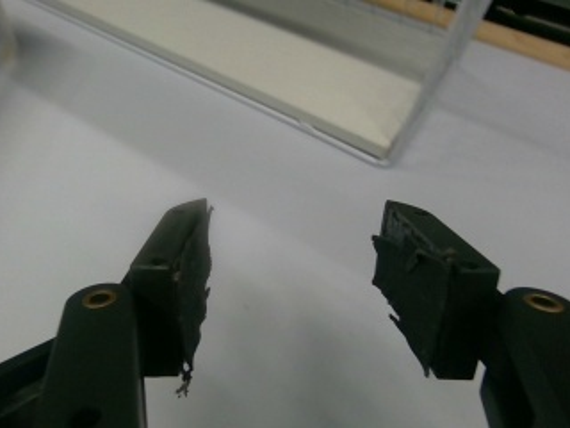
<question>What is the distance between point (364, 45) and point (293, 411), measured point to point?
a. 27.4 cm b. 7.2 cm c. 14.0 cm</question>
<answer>a</answer>
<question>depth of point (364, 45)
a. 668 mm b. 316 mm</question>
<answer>b</answer>
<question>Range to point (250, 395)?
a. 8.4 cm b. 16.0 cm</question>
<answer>b</answer>
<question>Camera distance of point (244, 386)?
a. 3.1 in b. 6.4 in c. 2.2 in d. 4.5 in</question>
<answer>b</answer>
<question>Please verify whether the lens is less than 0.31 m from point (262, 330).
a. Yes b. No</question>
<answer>a</answer>
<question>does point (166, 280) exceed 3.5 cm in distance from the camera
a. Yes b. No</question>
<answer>a</answer>
